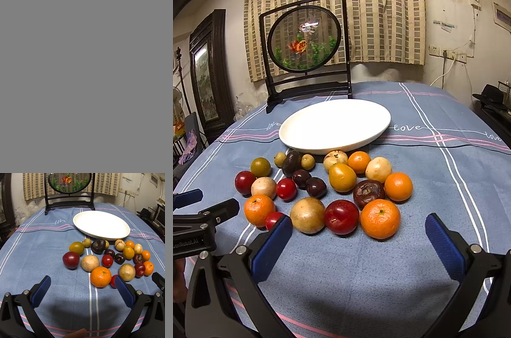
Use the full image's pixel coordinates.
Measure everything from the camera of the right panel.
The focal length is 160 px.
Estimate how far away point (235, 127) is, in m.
0.439
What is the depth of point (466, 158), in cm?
25.9
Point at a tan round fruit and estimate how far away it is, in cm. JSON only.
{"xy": [307, 215], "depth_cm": 16.5}
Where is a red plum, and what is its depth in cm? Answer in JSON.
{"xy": [341, 217], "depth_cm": 16.2}
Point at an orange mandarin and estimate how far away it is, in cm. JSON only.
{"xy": [380, 219], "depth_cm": 15.6}
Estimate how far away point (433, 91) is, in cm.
57.6
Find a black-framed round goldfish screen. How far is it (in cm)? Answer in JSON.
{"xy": [306, 44], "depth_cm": 44.6}
